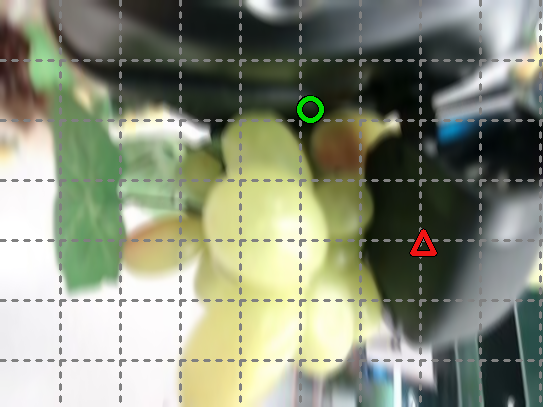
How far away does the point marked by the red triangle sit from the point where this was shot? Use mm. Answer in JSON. {"result_mm": 59}
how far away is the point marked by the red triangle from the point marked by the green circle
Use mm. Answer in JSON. {"result_mm": 42}
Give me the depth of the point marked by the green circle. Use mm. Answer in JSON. {"result_mm": 67}
